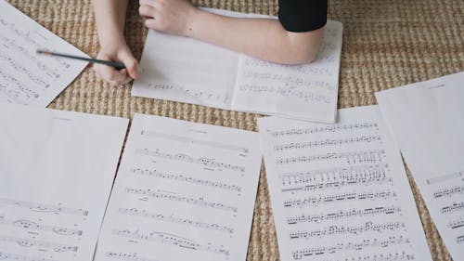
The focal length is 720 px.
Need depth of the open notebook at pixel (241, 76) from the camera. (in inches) Close to 47.4 in.
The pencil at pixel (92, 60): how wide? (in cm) Just about 0.6 cm.
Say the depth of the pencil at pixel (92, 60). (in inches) It's 45.3 in away.
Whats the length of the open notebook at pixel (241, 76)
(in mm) It's 325 mm long.
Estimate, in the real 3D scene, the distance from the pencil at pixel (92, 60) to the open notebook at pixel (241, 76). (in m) Straight line: 0.246 m.
